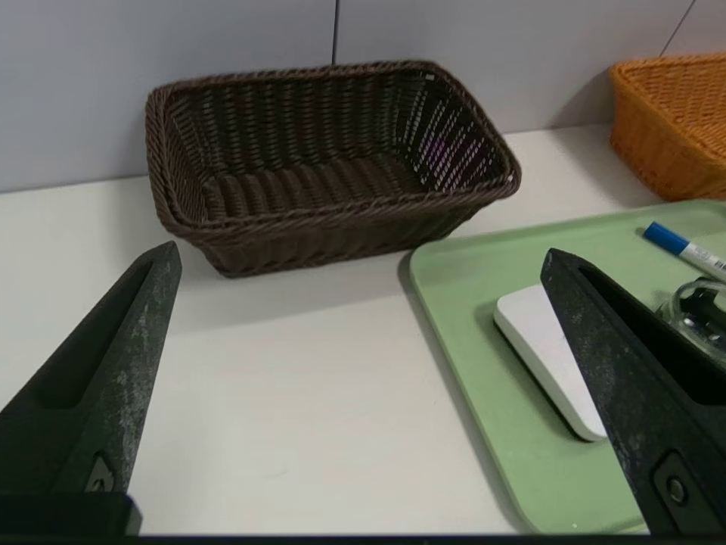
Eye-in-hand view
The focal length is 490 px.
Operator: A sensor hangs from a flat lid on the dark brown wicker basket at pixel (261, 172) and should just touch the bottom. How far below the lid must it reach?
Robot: 9cm
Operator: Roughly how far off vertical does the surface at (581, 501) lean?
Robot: 90 degrees
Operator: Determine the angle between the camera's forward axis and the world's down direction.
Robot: 40 degrees
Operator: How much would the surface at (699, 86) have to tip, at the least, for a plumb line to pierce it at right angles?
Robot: 79 degrees
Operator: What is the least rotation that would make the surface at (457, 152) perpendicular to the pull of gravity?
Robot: 76 degrees
